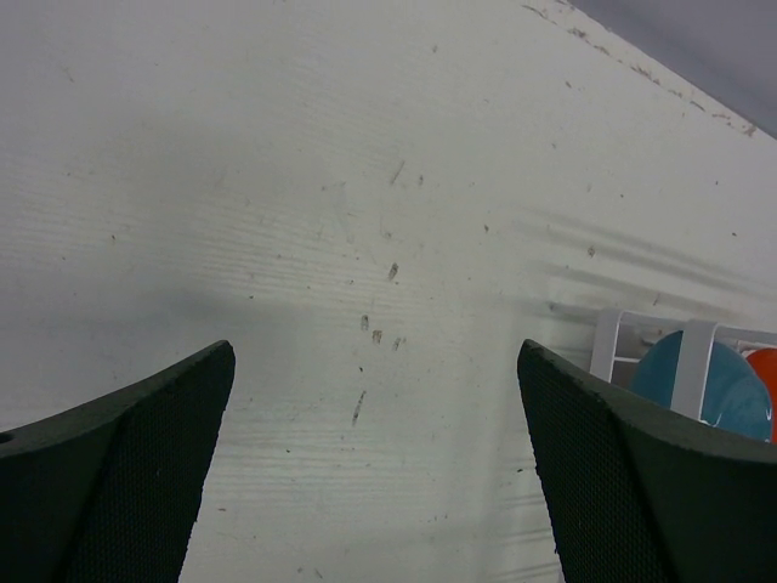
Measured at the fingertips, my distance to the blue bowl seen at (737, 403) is 257 mm.
